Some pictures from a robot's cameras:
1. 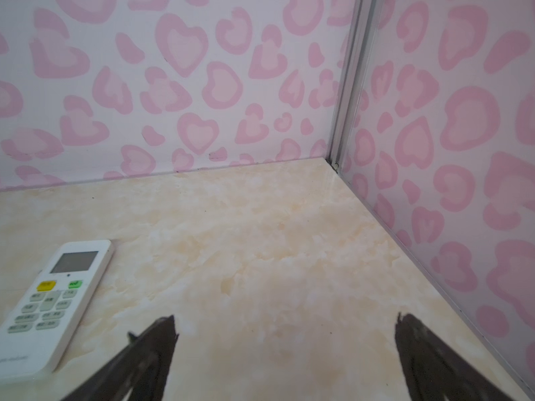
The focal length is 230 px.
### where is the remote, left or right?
left

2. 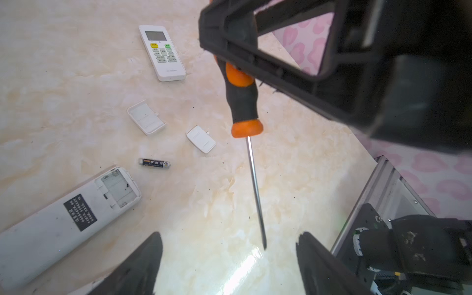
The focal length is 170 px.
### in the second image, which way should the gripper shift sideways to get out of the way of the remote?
right

